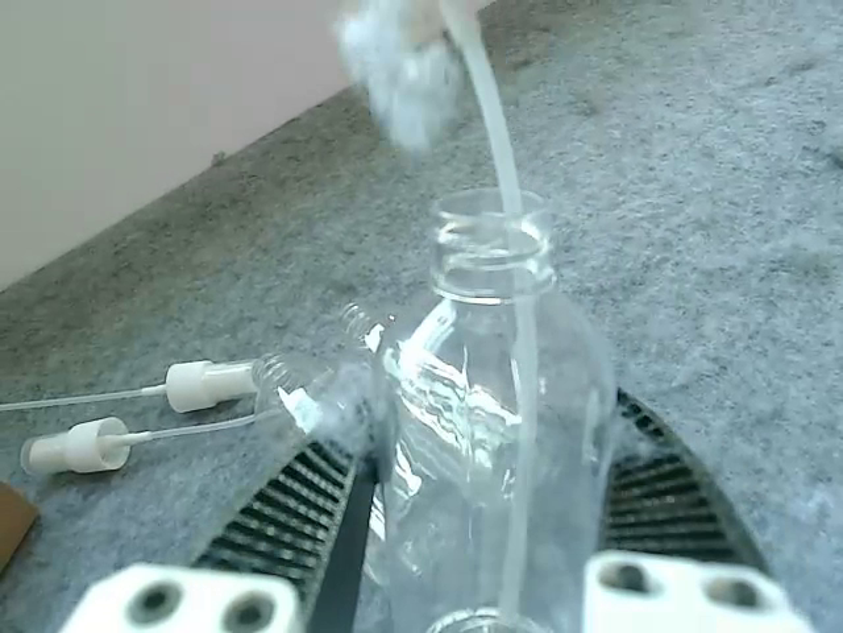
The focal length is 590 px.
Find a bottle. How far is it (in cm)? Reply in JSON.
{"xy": [445, 365], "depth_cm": 11.0}
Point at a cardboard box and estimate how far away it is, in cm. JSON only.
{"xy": [19, 513], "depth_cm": 24.8}
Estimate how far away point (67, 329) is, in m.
0.356
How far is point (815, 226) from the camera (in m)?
0.275
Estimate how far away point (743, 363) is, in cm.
23.2
